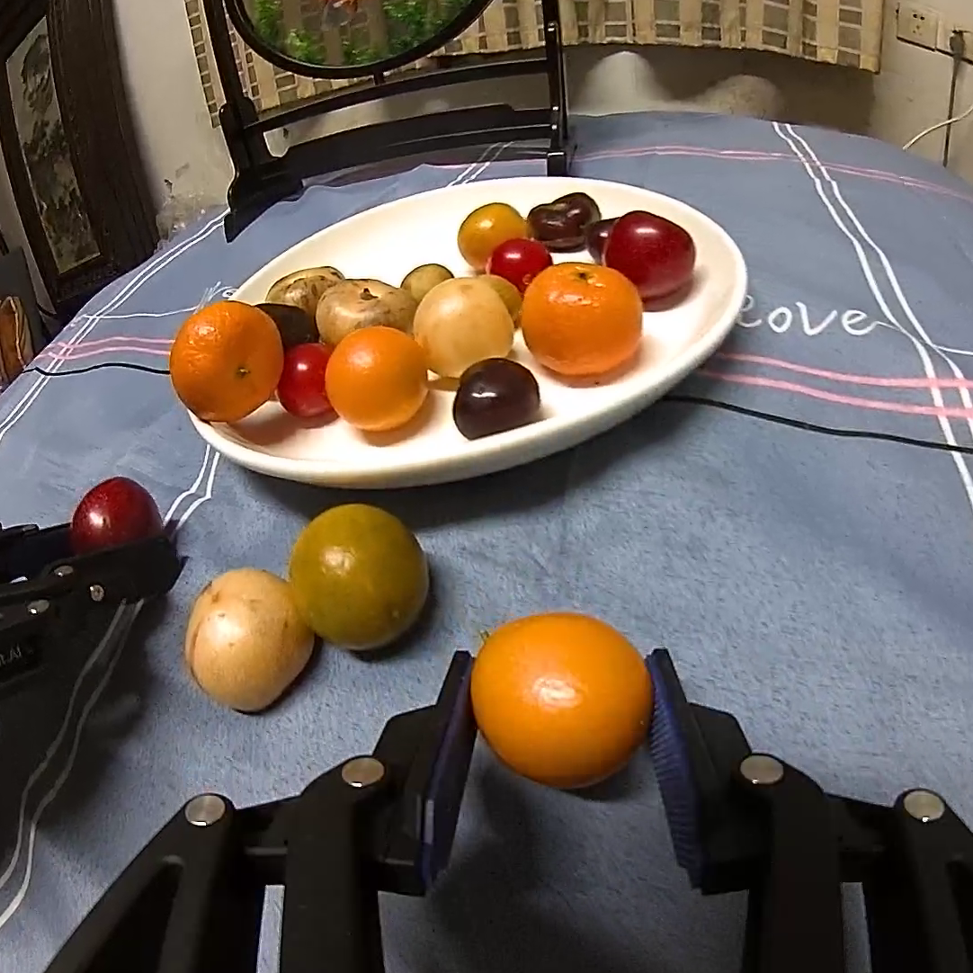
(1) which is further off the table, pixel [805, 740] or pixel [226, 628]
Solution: pixel [226, 628]
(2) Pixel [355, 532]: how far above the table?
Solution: 30 millimeters
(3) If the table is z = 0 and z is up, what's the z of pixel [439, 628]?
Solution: 0 millimeters
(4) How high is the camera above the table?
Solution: 133 millimeters
